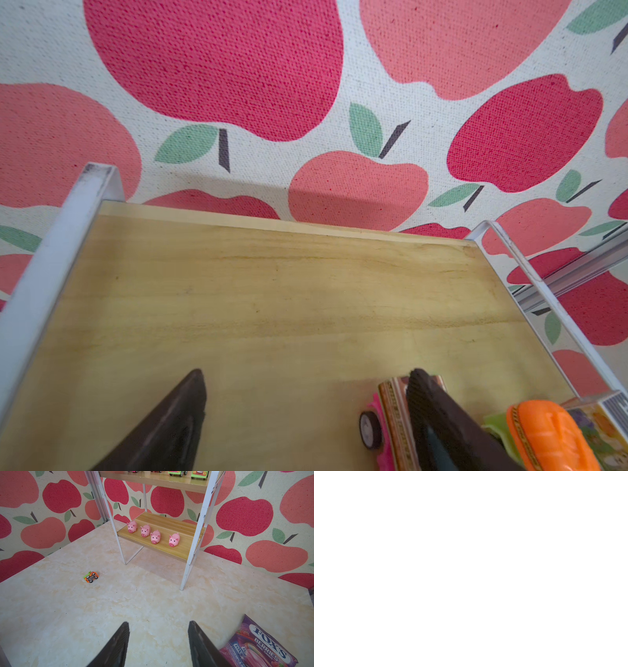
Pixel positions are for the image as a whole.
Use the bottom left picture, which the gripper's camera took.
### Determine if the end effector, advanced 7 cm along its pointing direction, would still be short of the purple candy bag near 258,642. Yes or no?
yes

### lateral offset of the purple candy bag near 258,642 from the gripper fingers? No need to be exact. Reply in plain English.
About 27 cm right, I think.

